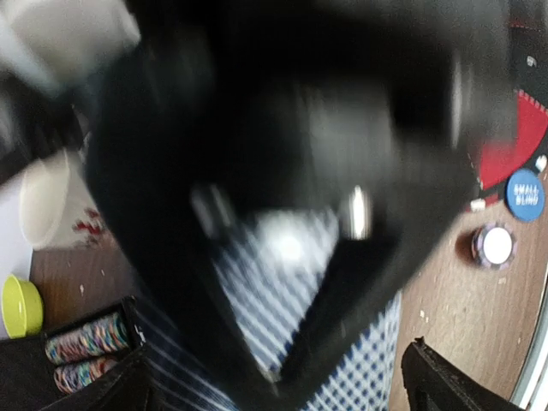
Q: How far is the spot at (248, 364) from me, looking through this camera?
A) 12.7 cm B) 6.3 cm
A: B
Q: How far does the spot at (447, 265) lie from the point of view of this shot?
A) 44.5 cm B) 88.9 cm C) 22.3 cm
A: C
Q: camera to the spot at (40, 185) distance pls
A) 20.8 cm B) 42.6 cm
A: A
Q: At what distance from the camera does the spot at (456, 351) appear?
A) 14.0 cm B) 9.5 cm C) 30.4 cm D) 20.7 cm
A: D
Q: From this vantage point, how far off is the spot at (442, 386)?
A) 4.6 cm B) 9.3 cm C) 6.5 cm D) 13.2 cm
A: C
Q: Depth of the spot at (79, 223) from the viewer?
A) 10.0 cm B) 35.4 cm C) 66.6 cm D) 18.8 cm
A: D
